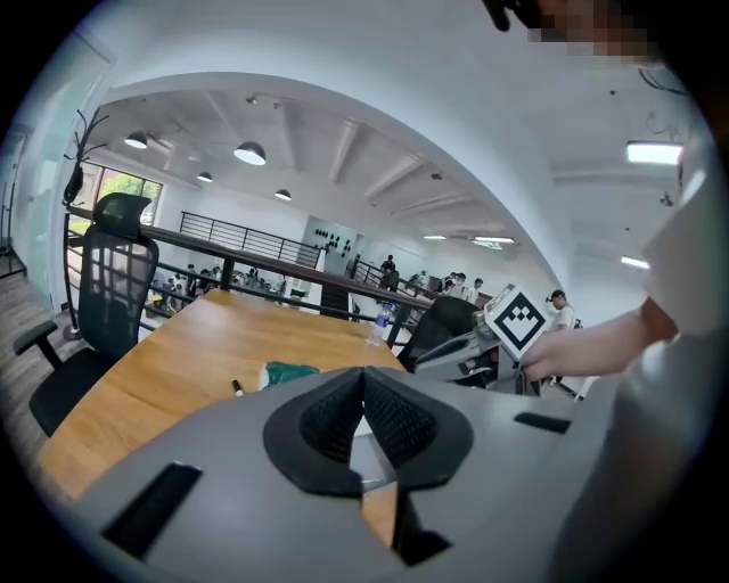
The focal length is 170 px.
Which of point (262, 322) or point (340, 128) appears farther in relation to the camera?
point (340, 128)

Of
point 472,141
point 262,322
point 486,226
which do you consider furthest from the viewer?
point 486,226

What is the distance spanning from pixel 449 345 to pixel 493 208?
2059mm

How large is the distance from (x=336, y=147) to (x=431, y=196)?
3.117 m

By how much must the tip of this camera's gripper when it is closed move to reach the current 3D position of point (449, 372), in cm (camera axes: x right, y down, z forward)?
(10.7, 6.4, 9.1)

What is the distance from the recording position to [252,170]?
4.906 meters

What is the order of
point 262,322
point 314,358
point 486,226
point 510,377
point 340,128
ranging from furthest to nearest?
point 486,226, point 340,128, point 262,322, point 314,358, point 510,377

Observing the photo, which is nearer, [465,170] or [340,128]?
[465,170]

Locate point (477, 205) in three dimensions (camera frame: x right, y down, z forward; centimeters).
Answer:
(313.2, -220.3, 392.5)

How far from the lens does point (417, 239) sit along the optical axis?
24.225 feet

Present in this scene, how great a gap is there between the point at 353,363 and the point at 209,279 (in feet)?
3.553

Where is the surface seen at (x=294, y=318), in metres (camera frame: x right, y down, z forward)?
(-0.373, 0.177, 0.875)

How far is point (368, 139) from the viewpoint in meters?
3.268

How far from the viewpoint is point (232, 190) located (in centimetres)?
516.7

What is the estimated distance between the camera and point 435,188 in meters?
4.219

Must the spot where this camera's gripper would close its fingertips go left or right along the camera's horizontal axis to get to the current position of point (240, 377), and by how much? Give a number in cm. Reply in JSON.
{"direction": "left", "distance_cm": 36.7}

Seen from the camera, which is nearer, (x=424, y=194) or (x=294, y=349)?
(x=294, y=349)

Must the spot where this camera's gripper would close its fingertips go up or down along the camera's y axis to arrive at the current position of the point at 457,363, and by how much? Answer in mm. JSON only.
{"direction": "down", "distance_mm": 50}

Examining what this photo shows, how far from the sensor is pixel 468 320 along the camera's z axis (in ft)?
2.476

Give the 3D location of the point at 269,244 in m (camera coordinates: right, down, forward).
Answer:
(-3.778, -1.664, 6.252)

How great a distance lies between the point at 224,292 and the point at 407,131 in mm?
1632

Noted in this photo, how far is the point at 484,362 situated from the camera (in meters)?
0.187

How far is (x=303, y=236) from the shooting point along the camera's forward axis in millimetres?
6627

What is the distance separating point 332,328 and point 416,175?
15.338 feet

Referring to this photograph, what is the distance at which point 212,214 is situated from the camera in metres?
5.098

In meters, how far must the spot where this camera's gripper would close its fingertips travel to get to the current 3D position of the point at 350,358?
0.661

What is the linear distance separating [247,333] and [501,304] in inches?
30.94
